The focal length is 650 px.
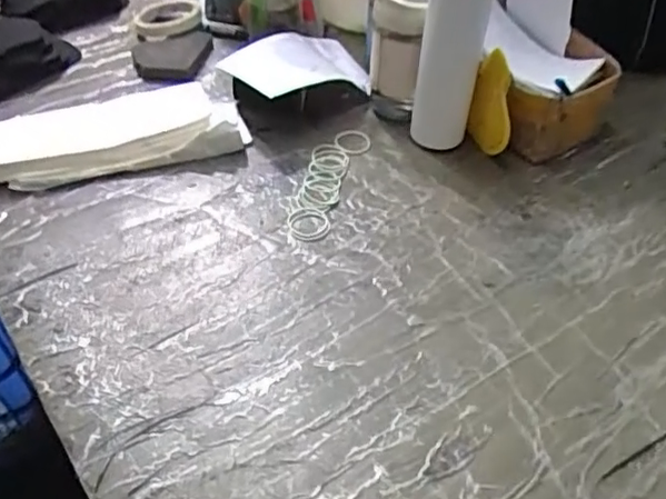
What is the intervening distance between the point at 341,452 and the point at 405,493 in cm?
5.8

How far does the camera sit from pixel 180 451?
50.6 centimetres

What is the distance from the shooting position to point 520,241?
0.672m

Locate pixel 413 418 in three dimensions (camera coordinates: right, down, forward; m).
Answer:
(0.066, 0.140, 0.530)

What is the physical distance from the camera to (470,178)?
0.734 m

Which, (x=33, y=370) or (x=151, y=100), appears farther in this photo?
(x=151, y=100)

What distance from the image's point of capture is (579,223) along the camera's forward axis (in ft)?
2.246

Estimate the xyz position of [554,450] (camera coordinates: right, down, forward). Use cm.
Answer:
(17.8, 16.2, 51.2)

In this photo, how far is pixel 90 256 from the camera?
64.1 cm

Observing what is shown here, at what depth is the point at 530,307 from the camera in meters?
0.606

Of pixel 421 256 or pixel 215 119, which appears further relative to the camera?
pixel 215 119

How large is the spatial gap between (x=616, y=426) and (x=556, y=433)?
0.165 ft

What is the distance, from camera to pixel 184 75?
827 mm

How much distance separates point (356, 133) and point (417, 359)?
0.328 meters

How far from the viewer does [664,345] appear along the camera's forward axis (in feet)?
1.901

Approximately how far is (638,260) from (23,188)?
0.637 m

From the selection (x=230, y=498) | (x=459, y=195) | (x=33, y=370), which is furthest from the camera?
(x=459, y=195)

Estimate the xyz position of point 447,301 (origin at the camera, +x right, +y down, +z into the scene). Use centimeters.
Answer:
(10.9, 5.0, 61.4)

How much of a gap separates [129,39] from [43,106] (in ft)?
0.554

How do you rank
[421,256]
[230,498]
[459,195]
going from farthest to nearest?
[459,195] > [421,256] > [230,498]

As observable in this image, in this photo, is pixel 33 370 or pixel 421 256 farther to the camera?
pixel 421 256

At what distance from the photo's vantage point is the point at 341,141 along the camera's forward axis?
0.768m

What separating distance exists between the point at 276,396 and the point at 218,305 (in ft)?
0.364
